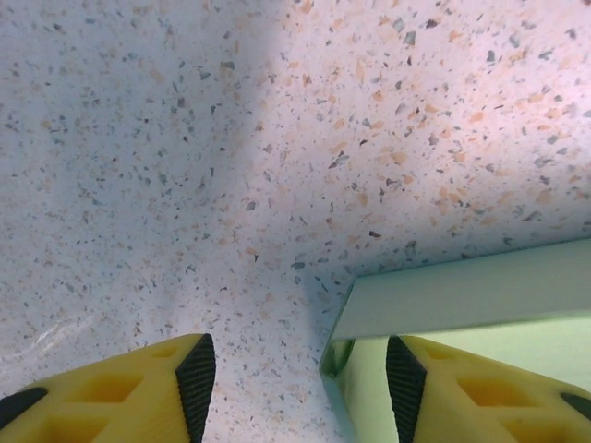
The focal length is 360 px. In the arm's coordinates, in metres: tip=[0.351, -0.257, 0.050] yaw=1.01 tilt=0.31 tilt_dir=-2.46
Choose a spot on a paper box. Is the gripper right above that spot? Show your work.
Paper box: pixel (515, 308)
Where the gripper would land: (331, 282)
Gap right in the image ≈ 0.047 m
Gap up in the image ≈ 0.020 m (measured parallel to the ground, though from here the point appears below the landing spot)
Image right, in the arm's axes = (cos(yaw), sin(yaw)) = (cos(1.01), sin(1.01)) = (0.532, 0.847)
Image up, in the arm's axes = (-sin(yaw), cos(yaw)) = (-0.847, 0.532)
Move = gap right · image right + gap up · image up = 0.047 · (0.532, 0.847) + 0.020 · (-0.847, 0.532) = (0.008, 0.050) m
New position = tip + move = (0.351, -0.257) + (0.008, 0.050) = (0.359, -0.207) m
Length of the move = √(0.008² + 0.050²) = 0.051 m
Lined up (within 0.02 m)? 0.051 ≥ 0.02, so no
